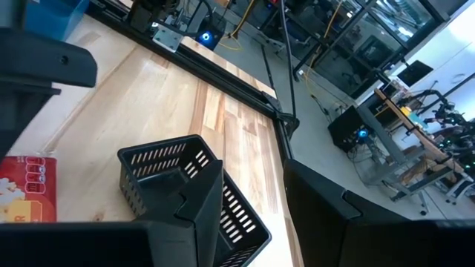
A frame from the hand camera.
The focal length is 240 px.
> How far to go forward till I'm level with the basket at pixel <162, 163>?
0.164 metres.
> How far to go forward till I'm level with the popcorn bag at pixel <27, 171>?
0.084 metres.
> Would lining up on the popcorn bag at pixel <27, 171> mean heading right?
No.
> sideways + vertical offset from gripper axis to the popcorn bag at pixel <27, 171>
0.191 metres left and 0.048 metres down.
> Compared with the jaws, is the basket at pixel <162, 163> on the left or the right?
Left.
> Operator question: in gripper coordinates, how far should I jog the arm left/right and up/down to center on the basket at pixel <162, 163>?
0.101 metres left and 0.081 metres down.
